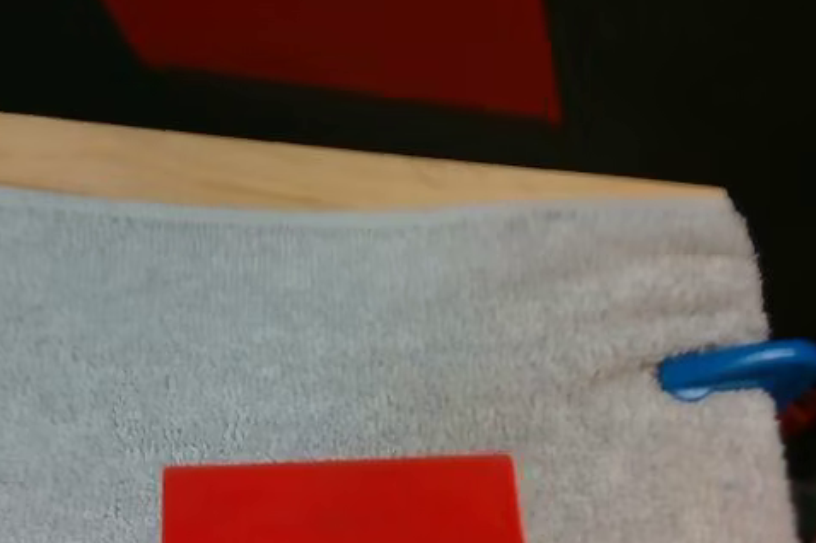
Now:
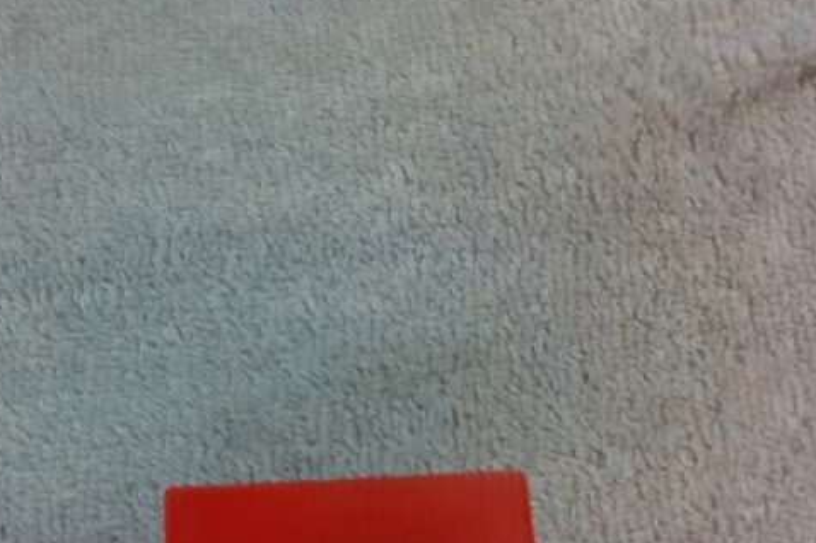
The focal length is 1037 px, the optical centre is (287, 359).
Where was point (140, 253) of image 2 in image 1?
[216, 430]
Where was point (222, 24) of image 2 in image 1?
[280, 288]
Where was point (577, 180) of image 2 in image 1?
[496, 415]
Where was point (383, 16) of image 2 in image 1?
[383, 294]
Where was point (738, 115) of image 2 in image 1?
[599, 385]
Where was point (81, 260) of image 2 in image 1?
[178, 430]
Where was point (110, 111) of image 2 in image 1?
[204, 336]
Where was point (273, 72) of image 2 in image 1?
[310, 322]
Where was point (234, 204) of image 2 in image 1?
[279, 405]
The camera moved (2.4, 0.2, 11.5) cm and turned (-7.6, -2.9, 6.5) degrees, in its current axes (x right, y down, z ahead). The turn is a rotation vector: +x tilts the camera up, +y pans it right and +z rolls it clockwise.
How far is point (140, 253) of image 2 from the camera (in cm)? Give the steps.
Match in image 1: (216, 430)
Lens distortion: small
Corrected for the turn = (216, 430) rotated by (7.6, 2.9, -6.5) degrees = (269, 297)
Disparity in x = 269 - 140 = 129 px
Pixels from centre = 269 - 287 = -18 px
Depth = (focal length · move right - pixels from centre · move ahead) / disparity = (1037 · 2.4 - (-18) · 11.5) / 129 = (2488.8 - (-207)) / 129 = 2695.8 / 129 = 20.9 cm
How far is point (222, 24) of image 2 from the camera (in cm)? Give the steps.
Match in image 1: (280, 288)
Lens distortion: small
Corrected for the turn = (280, 288) rotated by (7.6, 2.9, -6.5) degrees = (317, 146)
Disparity in y = 146 - 24 = 122 px
Pixels from centre = 146 - 359 = -213 px
Depth = (focal length · move down - pixels from centre · move ahead) / disparity = (1037 · 0.2 - (-213) · 11.5) / 122 = (207.4 - (-2449.5)) / 122 = 2656.9 / 122 = 21.8 cm
